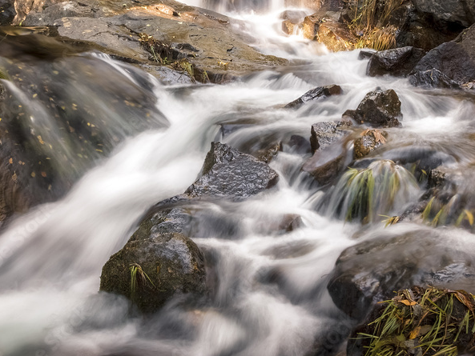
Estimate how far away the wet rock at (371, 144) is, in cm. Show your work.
Endpoints: (353, 155), (386, 132)
Real size ≈ 38.3 cm
Apparent size = √((386 − 353)² + (155 − 132)²) = 40 px
Focal length ≈ 430 px
Distance from the camera = focal length × real size / apparent size = 430 × 38.3 / 40 = 411.7 cm
